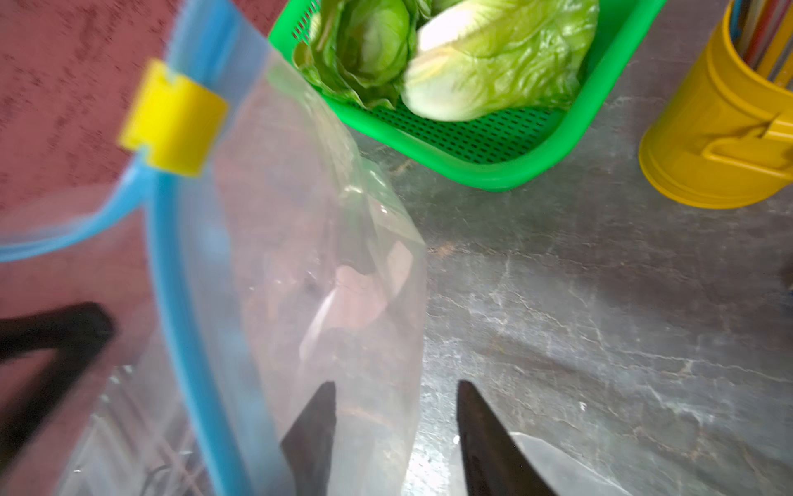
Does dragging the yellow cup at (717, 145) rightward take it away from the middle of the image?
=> yes
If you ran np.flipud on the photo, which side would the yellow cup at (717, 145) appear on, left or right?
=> right
